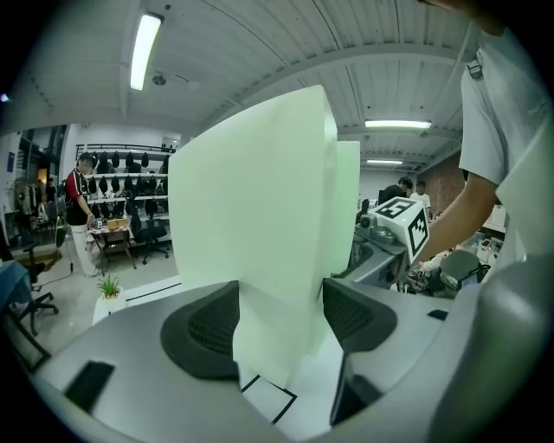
distance camera to the surface at (396, 240):
138 millimetres.
the surface at (394, 228) distance from the surface at (165, 292):
520 millimetres.
the surface at (397, 229) z-depth:
135 millimetres.
more remote of the surface at (166, 209) and the surface at (394, 228):
The surface at (166, 209).
the surface at (165, 292) camera distance:
266 millimetres.
the surface at (392, 234) depth from viewpoint:
142 millimetres.
